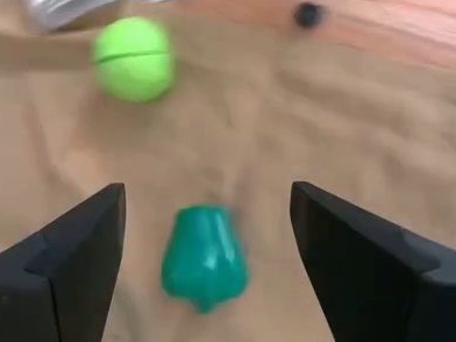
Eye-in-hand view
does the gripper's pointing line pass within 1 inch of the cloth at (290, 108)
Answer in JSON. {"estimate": false}
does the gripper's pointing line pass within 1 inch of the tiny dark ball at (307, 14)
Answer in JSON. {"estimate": false}
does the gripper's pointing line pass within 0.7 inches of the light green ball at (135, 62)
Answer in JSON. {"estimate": false}
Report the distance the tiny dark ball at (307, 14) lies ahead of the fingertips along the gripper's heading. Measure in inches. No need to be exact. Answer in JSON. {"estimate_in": 5}
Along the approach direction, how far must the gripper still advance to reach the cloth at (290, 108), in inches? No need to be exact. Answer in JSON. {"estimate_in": 5}
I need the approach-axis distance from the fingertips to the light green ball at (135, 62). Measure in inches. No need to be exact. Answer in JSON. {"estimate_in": 5}
